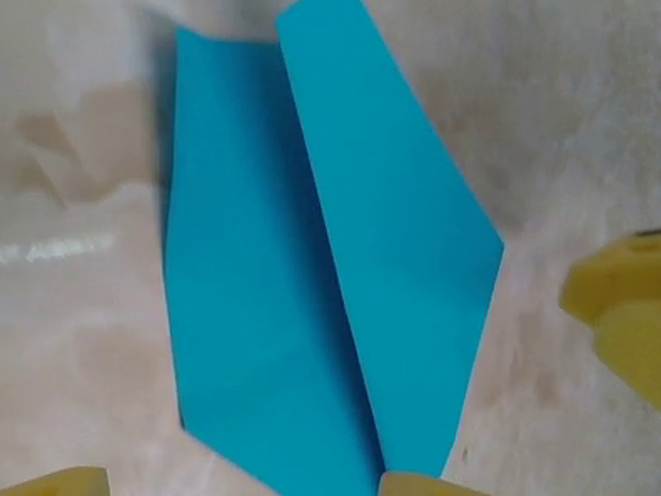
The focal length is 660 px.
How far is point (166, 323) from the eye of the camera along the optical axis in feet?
0.532

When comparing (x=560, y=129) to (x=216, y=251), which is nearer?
(x=216, y=251)

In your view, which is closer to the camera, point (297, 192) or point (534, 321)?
point (297, 192)

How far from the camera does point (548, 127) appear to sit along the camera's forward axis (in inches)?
13.76

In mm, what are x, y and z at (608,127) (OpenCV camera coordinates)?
(165, -72, 420)

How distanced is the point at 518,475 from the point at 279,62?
23.6 centimetres

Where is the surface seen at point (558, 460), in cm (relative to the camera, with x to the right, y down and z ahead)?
(12.1, 11.4, 36.7)

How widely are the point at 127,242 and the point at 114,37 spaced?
0.159 feet

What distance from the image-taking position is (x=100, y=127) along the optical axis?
147 mm

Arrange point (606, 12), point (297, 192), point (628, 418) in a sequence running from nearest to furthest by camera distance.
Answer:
point (297, 192) → point (606, 12) → point (628, 418)

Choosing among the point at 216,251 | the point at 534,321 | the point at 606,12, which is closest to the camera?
the point at 216,251

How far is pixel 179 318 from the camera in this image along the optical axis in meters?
0.165

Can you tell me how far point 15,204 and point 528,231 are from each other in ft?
0.845

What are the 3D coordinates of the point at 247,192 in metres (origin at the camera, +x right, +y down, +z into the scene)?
(-0.023, -0.015, 0.184)

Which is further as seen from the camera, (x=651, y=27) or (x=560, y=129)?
(x=651, y=27)

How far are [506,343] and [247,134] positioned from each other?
184 mm

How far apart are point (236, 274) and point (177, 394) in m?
0.037

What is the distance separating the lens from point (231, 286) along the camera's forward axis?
17.9 centimetres

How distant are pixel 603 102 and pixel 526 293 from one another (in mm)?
151

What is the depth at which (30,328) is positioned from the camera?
0.438ft

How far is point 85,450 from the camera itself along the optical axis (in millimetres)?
144

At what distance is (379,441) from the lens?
22.9cm

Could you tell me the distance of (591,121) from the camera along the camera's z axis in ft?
1.309
